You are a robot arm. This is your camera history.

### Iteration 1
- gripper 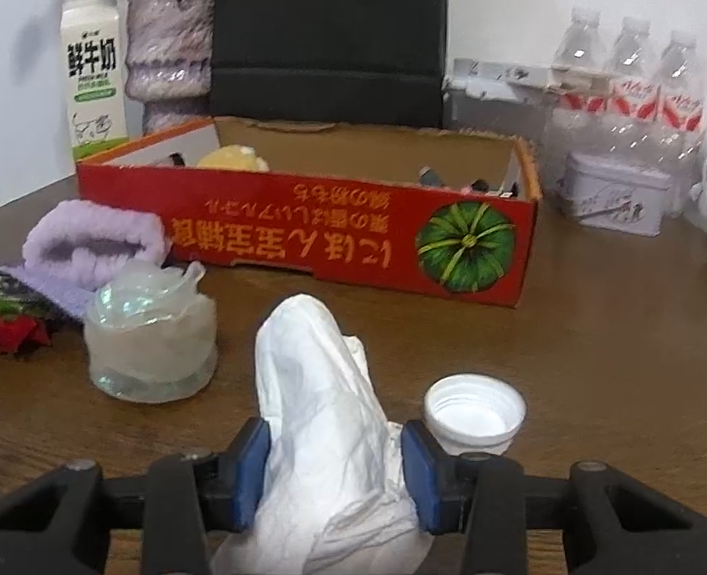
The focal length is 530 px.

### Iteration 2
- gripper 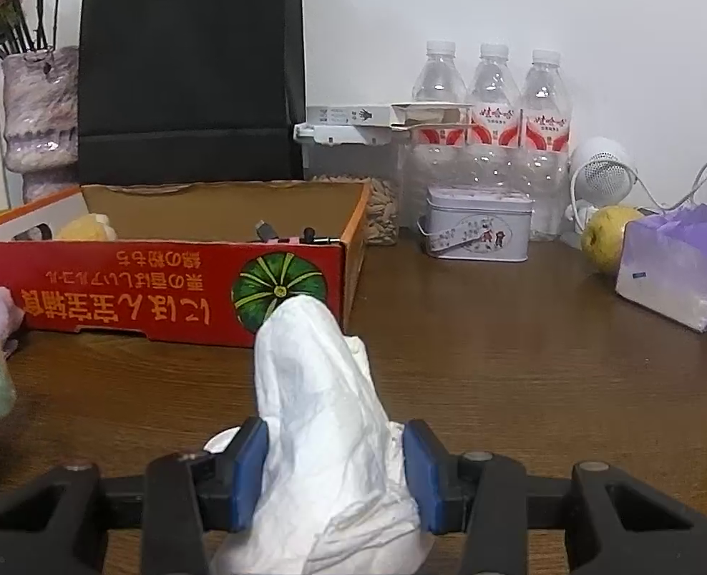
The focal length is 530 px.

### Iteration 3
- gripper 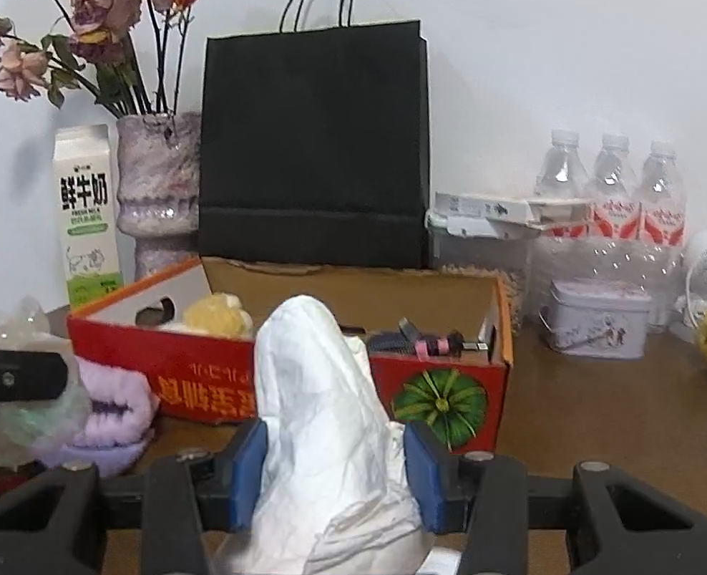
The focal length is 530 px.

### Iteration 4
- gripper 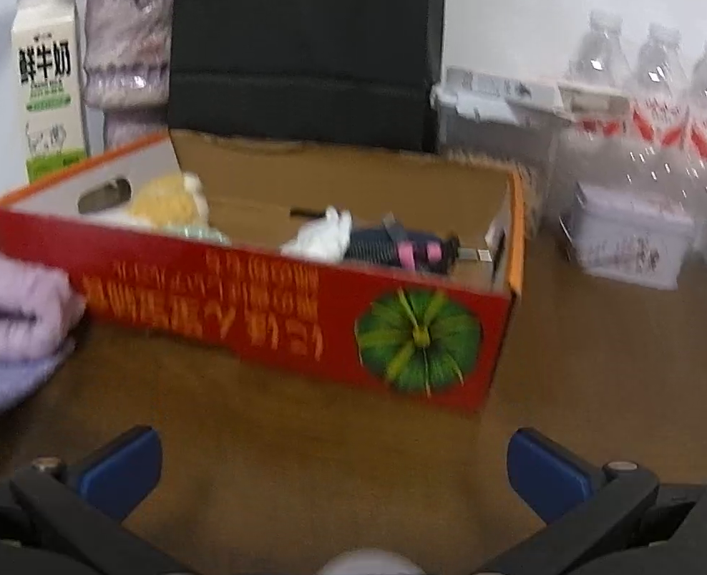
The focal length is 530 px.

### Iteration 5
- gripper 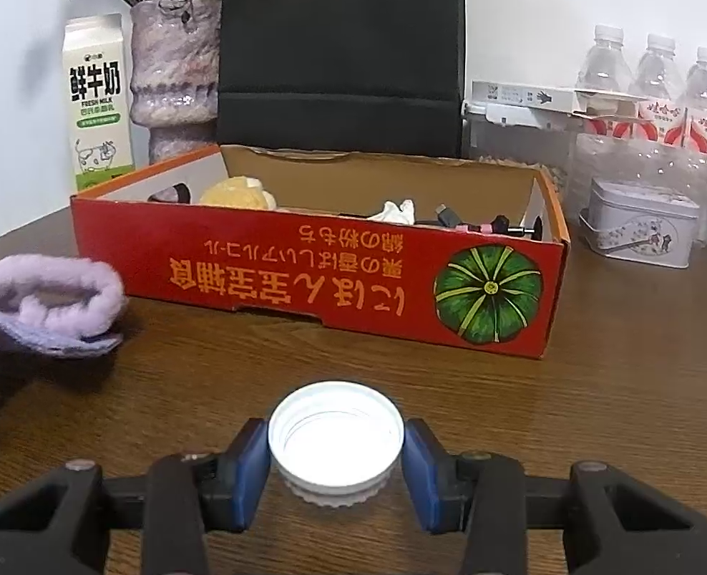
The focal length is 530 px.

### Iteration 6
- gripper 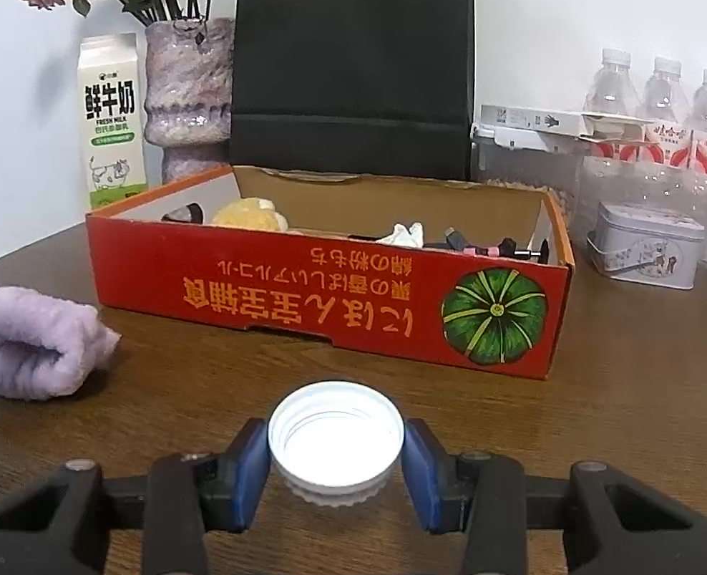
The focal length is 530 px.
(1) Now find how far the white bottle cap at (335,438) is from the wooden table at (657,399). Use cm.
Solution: 23.6cm
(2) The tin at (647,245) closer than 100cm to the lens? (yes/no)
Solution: yes
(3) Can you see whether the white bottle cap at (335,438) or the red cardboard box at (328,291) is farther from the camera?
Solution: the red cardboard box
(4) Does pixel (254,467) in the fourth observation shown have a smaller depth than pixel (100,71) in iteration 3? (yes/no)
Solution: yes
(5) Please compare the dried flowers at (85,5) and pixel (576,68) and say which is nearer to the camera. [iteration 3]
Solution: the dried flowers at (85,5)
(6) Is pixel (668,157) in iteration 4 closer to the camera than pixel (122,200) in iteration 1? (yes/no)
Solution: no
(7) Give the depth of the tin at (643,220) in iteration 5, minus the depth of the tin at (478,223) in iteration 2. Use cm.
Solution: -7.0cm
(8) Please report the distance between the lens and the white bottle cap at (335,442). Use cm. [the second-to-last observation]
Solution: 13.6cm
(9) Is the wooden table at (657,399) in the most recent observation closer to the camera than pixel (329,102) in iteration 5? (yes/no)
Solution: yes
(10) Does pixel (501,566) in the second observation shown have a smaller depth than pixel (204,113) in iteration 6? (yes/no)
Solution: yes
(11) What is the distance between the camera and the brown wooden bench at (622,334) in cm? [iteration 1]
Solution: 30.2cm
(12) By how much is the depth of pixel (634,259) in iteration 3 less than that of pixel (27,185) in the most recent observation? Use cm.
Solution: 27.3cm
